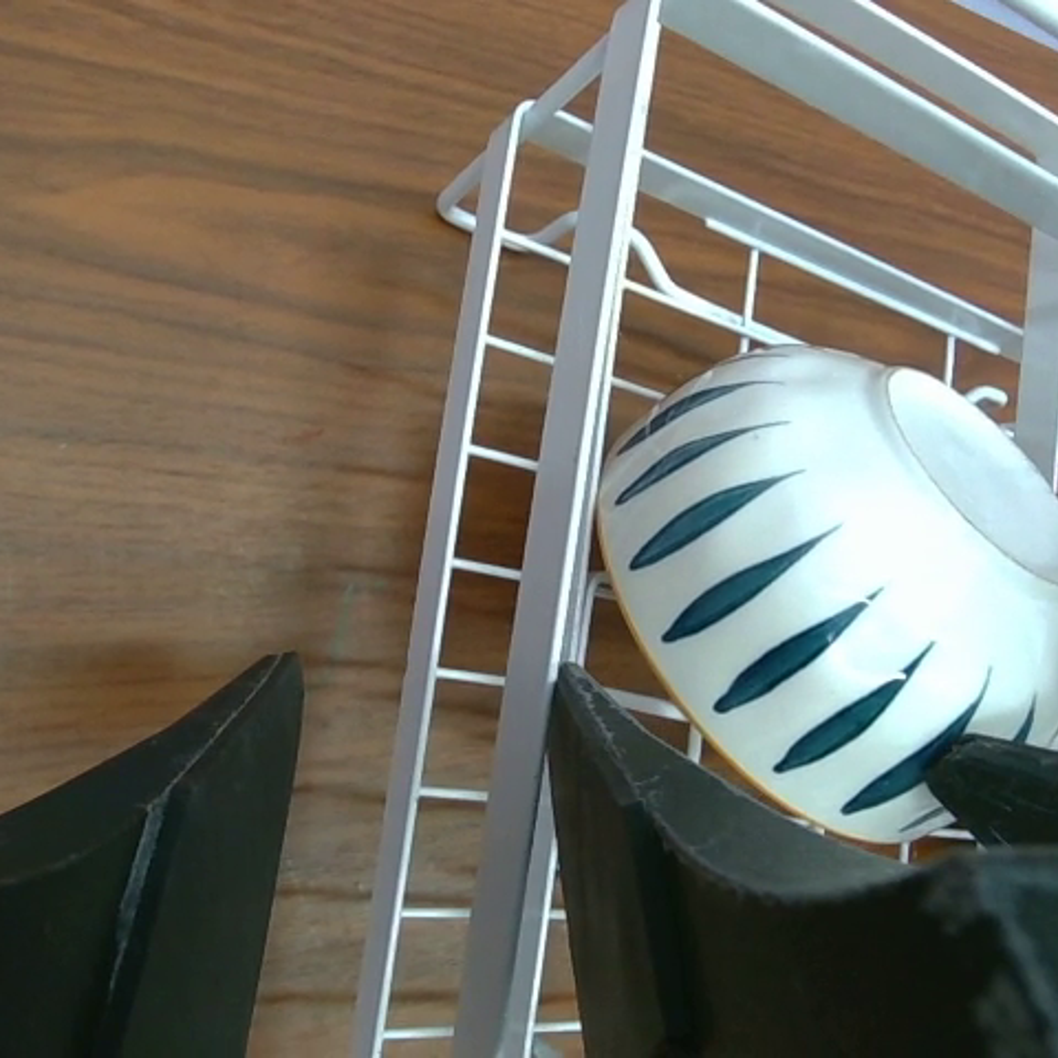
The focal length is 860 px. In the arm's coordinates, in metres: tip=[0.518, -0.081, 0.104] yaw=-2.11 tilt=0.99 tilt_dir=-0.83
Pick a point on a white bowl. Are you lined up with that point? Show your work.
White bowl: pixel (847, 571)
Going straight down, the gripper lands at: (302, 655)
Offset right in the picture ~ 0.064 m
Offset up in the picture ~ 0.017 m
Picture right, in the arm's axes = (cos(yaw), sin(yaw)) = (cos(-2.11), sin(-2.11)) = (-0.513, -0.858)
Picture up, in the arm's axes = (-sin(yaw), cos(yaw)) = (0.858, -0.513)
Move = offset right * picture right + offset up * picture up = 0.064 * (-0.513, -0.858) + 0.017 * (0.858, -0.513) = (-0.018, -0.064) m
Target = tip + move = (0.518, -0.081) + (-0.018, -0.064) = (0.500, -0.145) m
Distance to move = sqrt((-0.018)**2 + (-0.064)**2) = 0.066 m
Lined up (within 0.02 m)? 0.066 >= 0.02, so no
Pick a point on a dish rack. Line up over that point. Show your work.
Dish rack: pixel (829, 76)
Going straight down, the gripper lands at: (302, 655)
Offset right in the picture ~ 0.079 m
Offset up in the picture ~ 0.119 m
Picture right, in the arm's axes = (cos(yaw), sin(yaw)) = (cos(-2.11), sin(-2.11)) = (-0.513, -0.858)
Picture up, in the arm's axes = (-sin(yaw), cos(yaw)) = (0.858, -0.513)
Move = offset right * picture right + offset up * picture up = 0.079 * (-0.513, -0.858) + 0.119 * (0.858, -0.513) = (0.062, -0.129) m
Target = tip + move = (0.518, -0.081) + (0.062, -0.129) = (0.580, -0.210) m
Distance to move = sqrt(0.062**2 + (-0.129)**2) = 0.143 m
Already lined up (within 0.02 m)? 0.143 >= 0.02, so no
